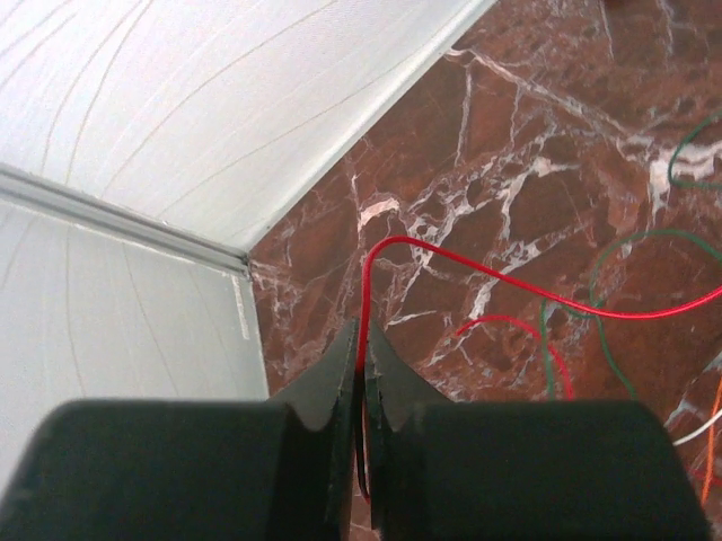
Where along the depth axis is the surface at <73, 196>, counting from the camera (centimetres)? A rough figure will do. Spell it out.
fifty-five centimetres
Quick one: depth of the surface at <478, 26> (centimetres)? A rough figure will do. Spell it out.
forty-eight centimetres
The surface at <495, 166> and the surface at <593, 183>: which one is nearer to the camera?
the surface at <593, 183>
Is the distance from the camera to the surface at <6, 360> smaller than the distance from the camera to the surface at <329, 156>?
yes
